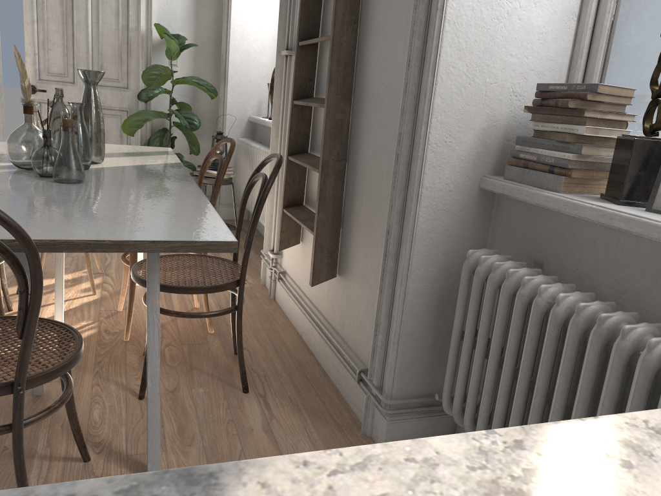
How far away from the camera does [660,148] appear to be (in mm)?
1345

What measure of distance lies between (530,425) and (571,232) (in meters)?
1.29

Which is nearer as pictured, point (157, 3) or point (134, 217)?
point (134, 217)

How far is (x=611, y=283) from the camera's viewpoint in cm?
140

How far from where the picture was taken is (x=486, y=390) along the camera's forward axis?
5.15 ft

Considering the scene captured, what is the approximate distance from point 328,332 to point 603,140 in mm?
1317

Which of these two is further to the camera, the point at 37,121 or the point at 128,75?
the point at 128,75

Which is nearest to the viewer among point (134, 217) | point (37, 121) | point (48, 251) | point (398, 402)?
point (48, 251)

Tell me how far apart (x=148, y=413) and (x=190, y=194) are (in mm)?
724

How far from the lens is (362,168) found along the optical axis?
7.07 feet

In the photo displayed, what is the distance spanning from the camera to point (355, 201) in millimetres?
2216

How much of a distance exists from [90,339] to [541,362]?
6.56ft

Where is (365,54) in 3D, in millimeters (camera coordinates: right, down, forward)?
(131, -737, 2128)

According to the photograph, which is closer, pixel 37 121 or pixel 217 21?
pixel 37 121

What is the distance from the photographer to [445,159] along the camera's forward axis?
5.68 feet

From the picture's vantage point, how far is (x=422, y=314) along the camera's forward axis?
1.86m

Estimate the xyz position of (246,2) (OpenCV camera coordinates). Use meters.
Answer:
(-0.71, -2.12, 4.83)

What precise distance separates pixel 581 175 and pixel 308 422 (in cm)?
125

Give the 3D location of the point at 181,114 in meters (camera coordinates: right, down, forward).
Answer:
(-1.24, -1.16, 4.79)

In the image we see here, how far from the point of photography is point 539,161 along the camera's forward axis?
1.59 meters

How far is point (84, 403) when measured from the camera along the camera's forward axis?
2064mm

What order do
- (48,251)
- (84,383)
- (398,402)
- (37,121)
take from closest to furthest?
(48,251)
(398,402)
(84,383)
(37,121)

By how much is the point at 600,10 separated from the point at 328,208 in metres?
1.15
